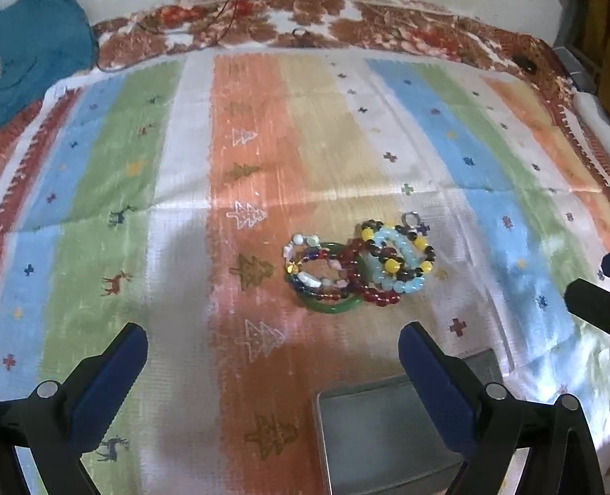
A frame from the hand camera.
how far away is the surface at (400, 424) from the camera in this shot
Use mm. Roughly 220 mm from the viewpoint.
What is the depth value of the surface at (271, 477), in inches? It's 7.4 in away.
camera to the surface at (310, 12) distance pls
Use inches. It's 25.5 in away.
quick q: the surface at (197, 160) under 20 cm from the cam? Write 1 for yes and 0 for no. 0
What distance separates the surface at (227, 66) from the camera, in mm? It's roughly 495 mm from the lens.
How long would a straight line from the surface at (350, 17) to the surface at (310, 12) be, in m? Somewhere around 0.110 m.
